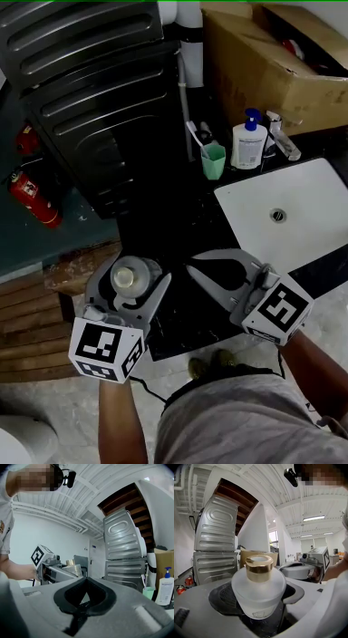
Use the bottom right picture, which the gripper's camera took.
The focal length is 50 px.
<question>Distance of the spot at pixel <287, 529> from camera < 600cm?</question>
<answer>yes</answer>
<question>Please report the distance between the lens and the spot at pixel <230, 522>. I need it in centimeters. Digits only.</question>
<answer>58.6</answer>
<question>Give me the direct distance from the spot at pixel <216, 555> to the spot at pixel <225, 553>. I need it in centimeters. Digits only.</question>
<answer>10.1</answer>
